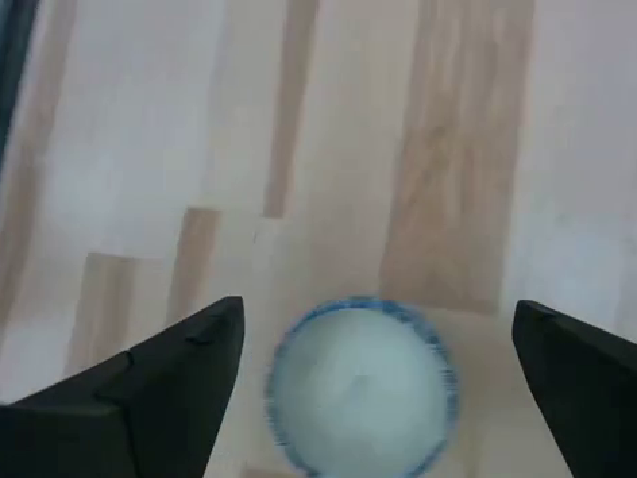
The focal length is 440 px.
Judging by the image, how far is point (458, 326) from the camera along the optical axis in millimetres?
164

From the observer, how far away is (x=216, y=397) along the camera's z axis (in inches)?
3.53

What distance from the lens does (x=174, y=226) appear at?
195 mm

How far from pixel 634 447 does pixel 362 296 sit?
0.112 m

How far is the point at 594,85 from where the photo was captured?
0.538ft

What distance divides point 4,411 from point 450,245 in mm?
151

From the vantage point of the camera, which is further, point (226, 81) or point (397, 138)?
point (226, 81)

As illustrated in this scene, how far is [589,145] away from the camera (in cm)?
16.2

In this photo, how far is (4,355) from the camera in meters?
0.205

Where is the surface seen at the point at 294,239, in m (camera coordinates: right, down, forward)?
(-0.010, 0.000, 0.182)

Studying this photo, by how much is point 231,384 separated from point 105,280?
0.412 ft

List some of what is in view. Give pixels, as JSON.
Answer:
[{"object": "blue-patterned candle tin", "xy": [359, 386]}]

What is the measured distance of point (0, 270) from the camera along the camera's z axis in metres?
0.211

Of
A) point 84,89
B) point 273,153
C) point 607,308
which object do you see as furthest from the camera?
point 84,89

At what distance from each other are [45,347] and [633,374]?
8.70 inches

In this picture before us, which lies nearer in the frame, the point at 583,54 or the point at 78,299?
the point at 583,54

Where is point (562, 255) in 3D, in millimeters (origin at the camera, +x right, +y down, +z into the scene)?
(92, 6, 159)

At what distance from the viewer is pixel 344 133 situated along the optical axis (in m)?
0.183
